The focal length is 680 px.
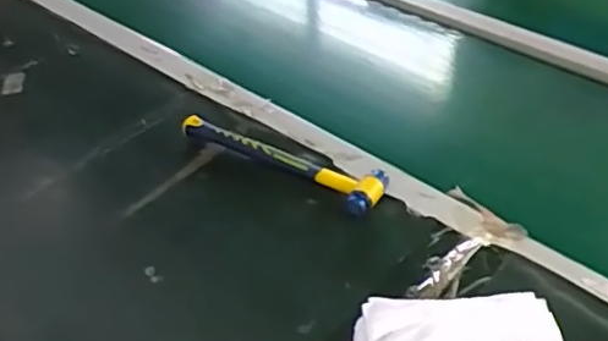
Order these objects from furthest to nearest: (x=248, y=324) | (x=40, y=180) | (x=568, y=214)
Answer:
(x=568, y=214) > (x=40, y=180) > (x=248, y=324)

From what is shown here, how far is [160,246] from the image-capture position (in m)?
0.665

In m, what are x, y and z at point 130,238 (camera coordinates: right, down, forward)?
(-0.173, 0.068, 0.675)

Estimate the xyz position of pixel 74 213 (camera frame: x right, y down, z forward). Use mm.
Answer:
(-241, 45, 711)

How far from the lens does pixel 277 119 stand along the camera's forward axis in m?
0.812

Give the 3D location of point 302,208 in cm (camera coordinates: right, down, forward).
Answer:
(-0.1, 3.8, 68.7)

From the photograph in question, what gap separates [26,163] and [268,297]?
35.9 centimetres

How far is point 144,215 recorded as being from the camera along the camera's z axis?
27.43 inches

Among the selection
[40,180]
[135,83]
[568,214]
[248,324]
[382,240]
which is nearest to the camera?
[248,324]

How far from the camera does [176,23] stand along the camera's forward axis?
142.2 cm

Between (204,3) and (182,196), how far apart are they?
0.743 metres

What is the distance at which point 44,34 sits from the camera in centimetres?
98.5

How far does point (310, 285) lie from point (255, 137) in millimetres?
206

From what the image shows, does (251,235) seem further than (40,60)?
No

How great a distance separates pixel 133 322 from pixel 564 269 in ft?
1.282

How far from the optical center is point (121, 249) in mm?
668

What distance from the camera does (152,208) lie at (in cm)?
70.3

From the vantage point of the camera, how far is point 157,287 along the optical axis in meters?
0.631

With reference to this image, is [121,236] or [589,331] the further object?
[121,236]

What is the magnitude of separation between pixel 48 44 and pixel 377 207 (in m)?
0.561

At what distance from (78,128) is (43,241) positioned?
0.630 feet

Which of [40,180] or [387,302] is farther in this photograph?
[40,180]

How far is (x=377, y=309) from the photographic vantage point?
1.707 ft
